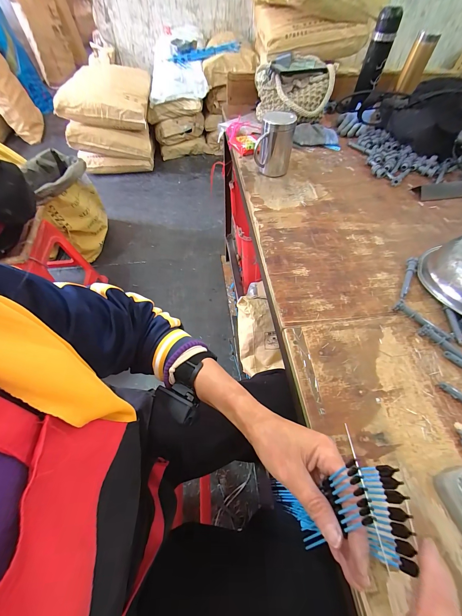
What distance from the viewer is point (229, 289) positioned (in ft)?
4.829

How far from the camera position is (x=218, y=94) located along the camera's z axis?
7.030 ft

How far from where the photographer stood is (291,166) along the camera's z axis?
0.690m

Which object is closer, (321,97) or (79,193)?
(321,97)

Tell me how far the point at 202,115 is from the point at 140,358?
272.6cm

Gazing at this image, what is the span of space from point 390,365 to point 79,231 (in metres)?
1.677

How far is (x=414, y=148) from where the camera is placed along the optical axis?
0.704 metres

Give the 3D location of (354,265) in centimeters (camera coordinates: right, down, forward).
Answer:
(24.0, -8.3, 49.2)

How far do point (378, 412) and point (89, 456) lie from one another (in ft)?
1.131

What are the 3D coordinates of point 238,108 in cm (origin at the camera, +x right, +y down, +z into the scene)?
(2.8, -73.6, 93.0)

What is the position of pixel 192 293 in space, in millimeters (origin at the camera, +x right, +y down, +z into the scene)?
(-220, -83, 1453)

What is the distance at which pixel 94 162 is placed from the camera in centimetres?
225.3

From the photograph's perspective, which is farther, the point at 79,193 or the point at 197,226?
the point at 197,226

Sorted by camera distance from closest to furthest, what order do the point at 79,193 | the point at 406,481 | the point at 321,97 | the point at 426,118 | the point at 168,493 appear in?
1. the point at 406,481
2. the point at 168,493
3. the point at 426,118
4. the point at 321,97
5. the point at 79,193

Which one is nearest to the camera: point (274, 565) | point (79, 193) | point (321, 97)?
point (274, 565)

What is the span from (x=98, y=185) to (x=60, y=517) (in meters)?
2.561

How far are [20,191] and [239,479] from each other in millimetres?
1273

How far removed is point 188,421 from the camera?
320 millimetres

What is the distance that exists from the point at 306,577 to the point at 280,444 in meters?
0.226

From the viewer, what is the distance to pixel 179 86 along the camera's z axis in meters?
2.189

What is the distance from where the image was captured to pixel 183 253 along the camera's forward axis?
1735mm

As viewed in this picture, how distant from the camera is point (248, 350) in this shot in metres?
0.846
